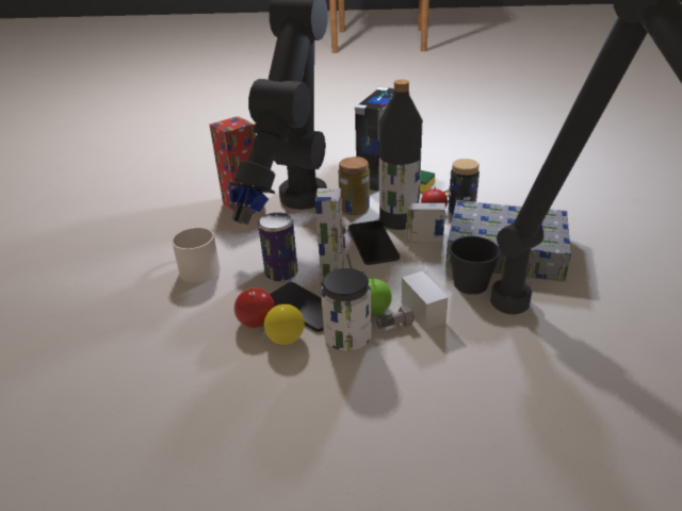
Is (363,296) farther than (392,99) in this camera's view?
No

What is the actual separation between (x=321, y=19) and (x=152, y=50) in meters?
1.723

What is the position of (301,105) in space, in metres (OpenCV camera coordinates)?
(-0.079, -0.295, 1.135)

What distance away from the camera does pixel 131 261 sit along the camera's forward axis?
3.926 feet

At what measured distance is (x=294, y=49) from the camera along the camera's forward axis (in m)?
1.151

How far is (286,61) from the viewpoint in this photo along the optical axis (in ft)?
3.740

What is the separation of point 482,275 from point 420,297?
5.35 inches

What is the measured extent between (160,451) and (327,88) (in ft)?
5.156

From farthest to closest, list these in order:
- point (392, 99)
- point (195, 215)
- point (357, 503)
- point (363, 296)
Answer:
1. point (195, 215)
2. point (392, 99)
3. point (363, 296)
4. point (357, 503)

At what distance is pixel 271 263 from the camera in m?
1.090

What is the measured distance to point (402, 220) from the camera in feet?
4.088

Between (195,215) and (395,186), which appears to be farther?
(195,215)

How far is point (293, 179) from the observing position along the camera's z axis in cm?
133.6

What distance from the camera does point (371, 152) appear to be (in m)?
1.363

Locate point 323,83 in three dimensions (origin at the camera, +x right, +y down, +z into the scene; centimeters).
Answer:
(-6.5, -63.9, 214.1)

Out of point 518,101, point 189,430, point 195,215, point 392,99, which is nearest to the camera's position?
point 189,430

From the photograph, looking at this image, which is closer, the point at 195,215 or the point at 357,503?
the point at 357,503

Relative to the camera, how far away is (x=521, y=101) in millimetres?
1898

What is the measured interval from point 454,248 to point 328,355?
317mm

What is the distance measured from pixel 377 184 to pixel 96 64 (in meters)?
1.705

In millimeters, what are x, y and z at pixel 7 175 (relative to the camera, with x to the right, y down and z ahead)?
(-909, -220, 1575)

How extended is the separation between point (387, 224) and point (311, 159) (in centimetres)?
22.2

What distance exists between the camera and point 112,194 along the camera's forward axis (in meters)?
1.455
